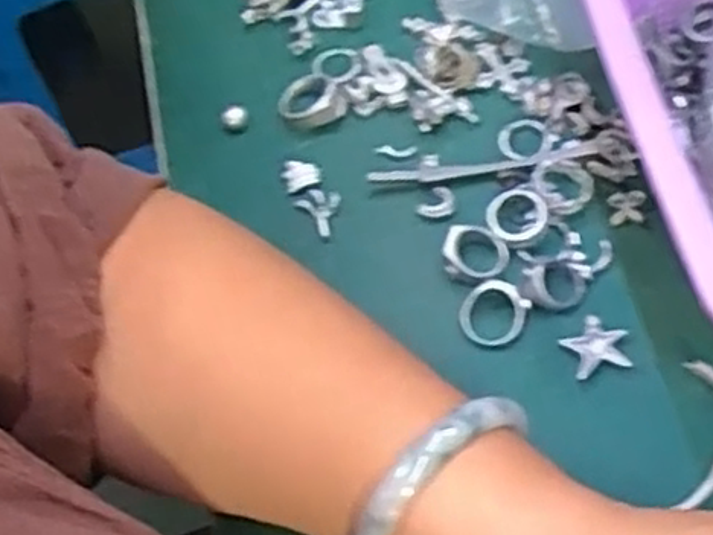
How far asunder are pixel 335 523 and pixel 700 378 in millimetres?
142

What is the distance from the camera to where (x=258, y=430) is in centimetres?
30.4

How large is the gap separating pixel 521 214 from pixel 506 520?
16.0 centimetres

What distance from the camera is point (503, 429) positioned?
284mm

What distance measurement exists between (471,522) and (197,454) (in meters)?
0.097

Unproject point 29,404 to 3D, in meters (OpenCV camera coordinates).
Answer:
(-0.090, 0.039, 0.290)

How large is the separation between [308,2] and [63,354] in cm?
23.0

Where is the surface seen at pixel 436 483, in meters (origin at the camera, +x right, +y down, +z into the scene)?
(0.022, 0.060, 0.267)

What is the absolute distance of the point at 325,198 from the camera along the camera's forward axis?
1.341 ft

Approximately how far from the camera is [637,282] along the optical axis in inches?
14.64

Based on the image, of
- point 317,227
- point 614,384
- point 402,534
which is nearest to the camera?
point 402,534

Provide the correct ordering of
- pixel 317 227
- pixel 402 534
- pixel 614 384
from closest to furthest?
1. pixel 402 534
2. pixel 614 384
3. pixel 317 227

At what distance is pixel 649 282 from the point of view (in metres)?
0.371

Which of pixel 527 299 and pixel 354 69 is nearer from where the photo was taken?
pixel 527 299

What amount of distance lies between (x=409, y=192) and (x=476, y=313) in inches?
2.52

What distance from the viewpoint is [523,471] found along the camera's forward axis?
268mm

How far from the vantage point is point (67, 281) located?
0.301 metres

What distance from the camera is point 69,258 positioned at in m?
0.303

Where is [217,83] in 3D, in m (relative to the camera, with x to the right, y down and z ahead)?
(-0.060, -0.081, 0.453)

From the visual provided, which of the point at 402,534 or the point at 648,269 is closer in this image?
the point at 402,534

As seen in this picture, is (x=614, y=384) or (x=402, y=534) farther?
(x=614, y=384)

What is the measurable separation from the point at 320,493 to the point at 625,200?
0.175 meters

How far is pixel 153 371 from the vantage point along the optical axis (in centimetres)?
30.9
